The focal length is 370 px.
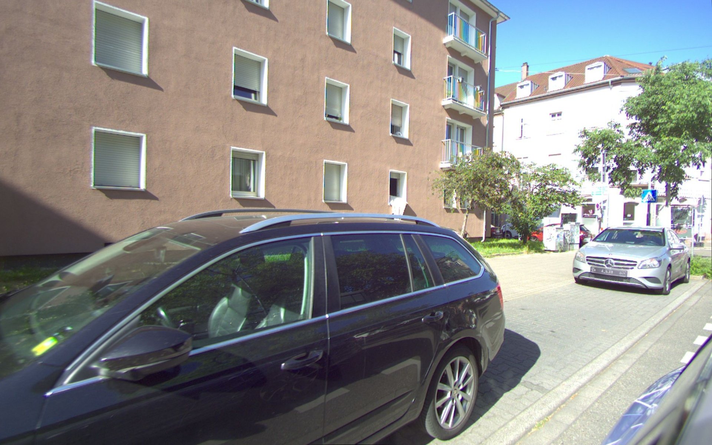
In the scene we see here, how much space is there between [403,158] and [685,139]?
882 centimetres

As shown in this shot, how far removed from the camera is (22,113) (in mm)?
7633

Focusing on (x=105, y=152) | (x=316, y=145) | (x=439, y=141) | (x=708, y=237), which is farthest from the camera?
(x=708, y=237)

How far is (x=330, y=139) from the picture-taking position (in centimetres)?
1292

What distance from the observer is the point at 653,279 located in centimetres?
758

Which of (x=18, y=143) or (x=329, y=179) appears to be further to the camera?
(x=329, y=179)

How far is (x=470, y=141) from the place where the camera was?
62.0ft

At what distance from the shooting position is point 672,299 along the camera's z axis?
712 cm

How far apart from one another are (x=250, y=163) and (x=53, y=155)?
500 cm

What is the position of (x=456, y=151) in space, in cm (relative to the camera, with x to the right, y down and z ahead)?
(521, -317, 1820)

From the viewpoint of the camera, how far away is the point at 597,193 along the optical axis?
27973 mm

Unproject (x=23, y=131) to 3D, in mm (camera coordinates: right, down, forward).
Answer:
(-6813, -1736, 7650)

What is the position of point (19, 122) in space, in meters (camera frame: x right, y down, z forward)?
(-6.86, -1.90, 7.61)

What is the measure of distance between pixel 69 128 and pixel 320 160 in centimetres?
683

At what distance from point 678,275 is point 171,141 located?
496 inches

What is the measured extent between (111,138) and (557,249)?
17496 millimetres

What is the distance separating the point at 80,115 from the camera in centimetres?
827

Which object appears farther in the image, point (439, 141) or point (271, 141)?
point (439, 141)

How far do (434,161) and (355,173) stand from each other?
4.91m

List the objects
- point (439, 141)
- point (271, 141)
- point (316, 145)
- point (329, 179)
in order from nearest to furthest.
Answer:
point (271, 141) < point (316, 145) < point (329, 179) < point (439, 141)

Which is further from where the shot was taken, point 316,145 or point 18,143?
point 316,145

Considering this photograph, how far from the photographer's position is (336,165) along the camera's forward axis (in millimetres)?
13487

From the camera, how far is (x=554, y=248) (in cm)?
1686
